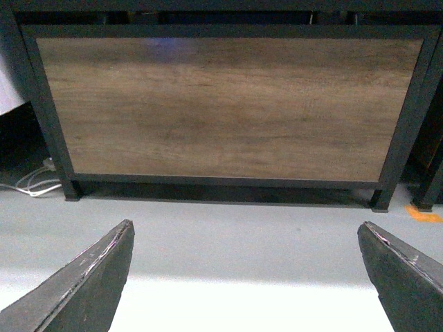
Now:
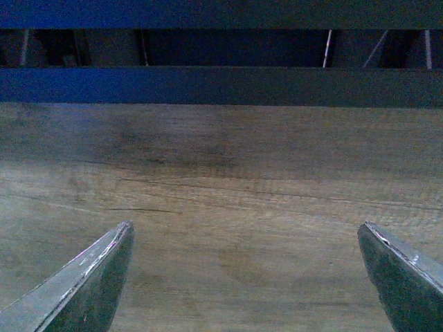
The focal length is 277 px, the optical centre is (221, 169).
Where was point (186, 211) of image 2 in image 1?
moved
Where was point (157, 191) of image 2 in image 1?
moved
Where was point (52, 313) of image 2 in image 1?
on the gripper
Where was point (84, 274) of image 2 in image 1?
on the gripper
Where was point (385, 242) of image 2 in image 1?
on the gripper
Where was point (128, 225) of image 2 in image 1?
on the gripper
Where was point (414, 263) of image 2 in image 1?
on the gripper
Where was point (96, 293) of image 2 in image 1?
on the gripper
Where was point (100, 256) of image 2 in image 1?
on the gripper
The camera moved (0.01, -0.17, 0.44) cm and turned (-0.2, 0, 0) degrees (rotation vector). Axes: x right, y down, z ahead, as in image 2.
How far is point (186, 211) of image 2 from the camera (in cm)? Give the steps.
Match in image 1: it moved, so can't triangulate
Estimated depth ≈ 25.1 cm
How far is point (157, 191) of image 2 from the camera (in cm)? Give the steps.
Match in image 1: it moved, so can't triangulate
Estimated depth ≈ 24.3 cm
